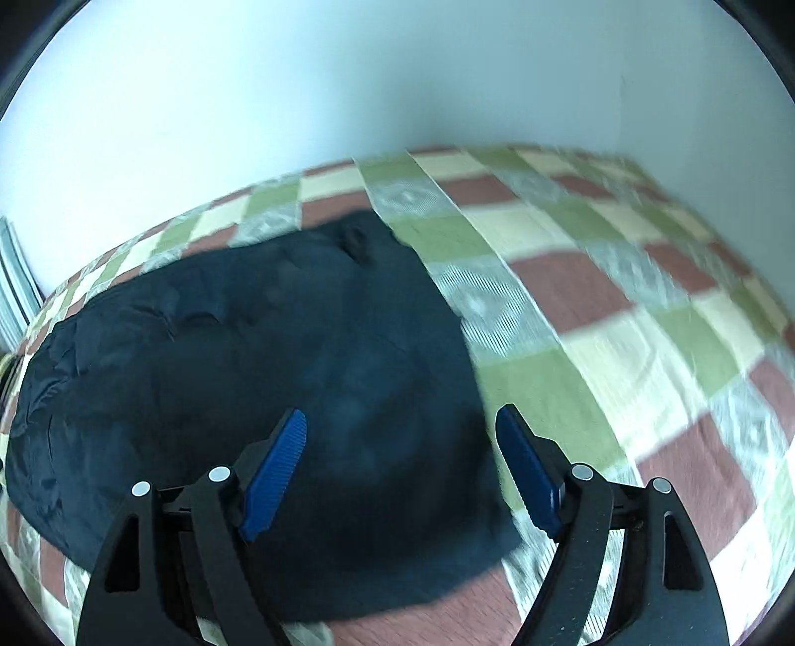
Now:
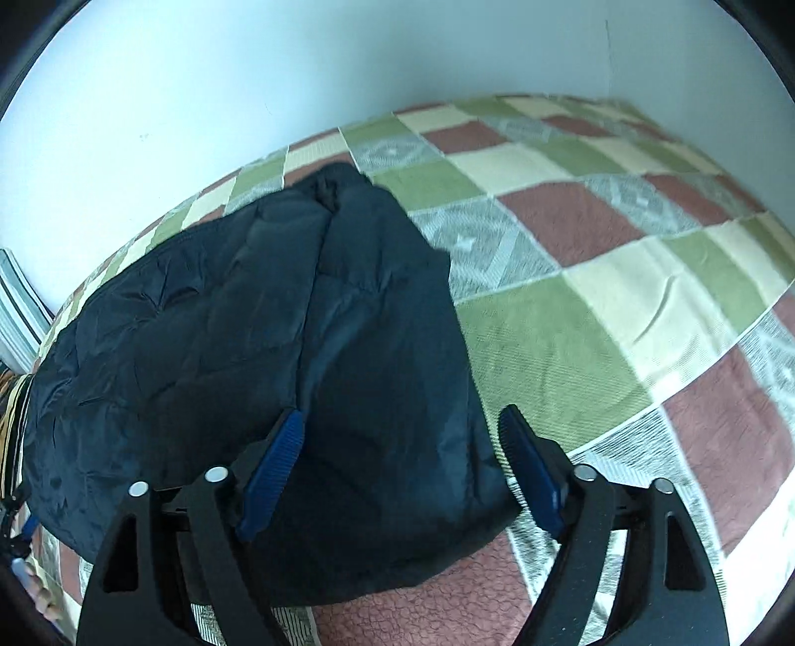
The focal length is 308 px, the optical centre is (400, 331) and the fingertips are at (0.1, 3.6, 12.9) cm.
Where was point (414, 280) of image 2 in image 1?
[438, 337]
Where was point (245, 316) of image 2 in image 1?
[276, 356]
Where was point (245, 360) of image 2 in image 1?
[275, 399]
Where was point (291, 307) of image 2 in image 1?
[322, 354]
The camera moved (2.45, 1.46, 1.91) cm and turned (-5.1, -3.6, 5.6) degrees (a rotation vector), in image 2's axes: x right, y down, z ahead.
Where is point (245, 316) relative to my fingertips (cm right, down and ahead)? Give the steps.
Match in image 1: (276, 356)
Lens distortion: too large to triangulate
Estimated depth ≈ 16.5 cm
Right of the camera ≈ -9.2 cm
Down from the camera ≈ -0.9 cm
From the fingertips = (right, down, depth) - fingertips = (-9.2, -0.9, 16.5) - (0.1, 3.6, 12.9) = (-9.3, -4.5, 3.6) cm
Between the fingers? no
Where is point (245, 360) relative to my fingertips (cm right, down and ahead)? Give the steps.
Match in image 1: (275, 399)
Lens distortion: too large to triangulate
Estimated depth ≈ 15.1 cm
Right of the camera ≈ -8.4 cm
Down from the camera ≈ 1.5 cm
From the fingertips = (right, down, depth) - fingertips = (-8.4, 1.5, 15.1) - (0.1, 3.6, 12.9) = (-8.5, -2.1, 2.2) cm
Between the fingers? no
